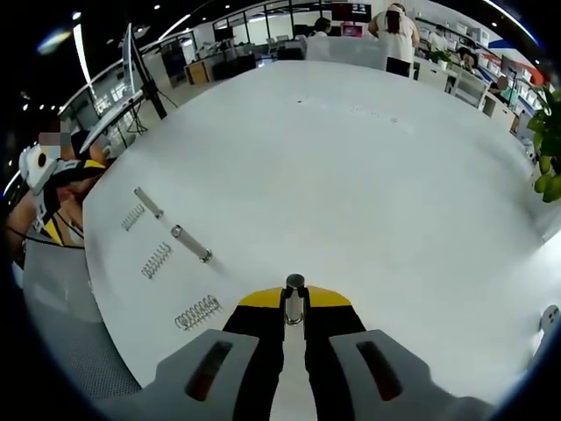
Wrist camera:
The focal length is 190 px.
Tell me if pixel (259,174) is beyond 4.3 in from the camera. yes
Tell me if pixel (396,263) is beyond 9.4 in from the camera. no
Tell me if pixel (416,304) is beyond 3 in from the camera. yes
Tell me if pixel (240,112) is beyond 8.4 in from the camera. yes
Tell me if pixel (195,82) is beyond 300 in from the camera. no
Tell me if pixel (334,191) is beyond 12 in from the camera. no
